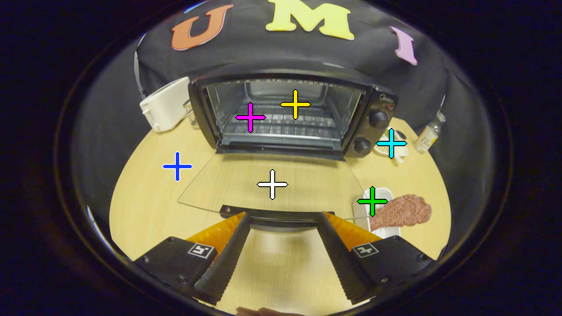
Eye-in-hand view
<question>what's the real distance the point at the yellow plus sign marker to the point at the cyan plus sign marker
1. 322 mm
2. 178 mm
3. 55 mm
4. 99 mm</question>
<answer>1.</answer>
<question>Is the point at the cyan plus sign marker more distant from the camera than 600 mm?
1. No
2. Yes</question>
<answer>1.</answer>
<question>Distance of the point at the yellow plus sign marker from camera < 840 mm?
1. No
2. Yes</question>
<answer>2.</answer>
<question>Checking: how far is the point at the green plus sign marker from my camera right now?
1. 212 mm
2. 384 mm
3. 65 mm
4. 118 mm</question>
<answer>1.</answer>
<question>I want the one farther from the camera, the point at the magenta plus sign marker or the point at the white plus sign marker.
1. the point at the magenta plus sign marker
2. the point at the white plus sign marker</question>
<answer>1.</answer>
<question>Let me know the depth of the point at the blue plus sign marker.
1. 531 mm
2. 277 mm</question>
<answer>2.</answer>
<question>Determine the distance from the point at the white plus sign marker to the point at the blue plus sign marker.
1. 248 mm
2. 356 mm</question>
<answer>1.</answer>
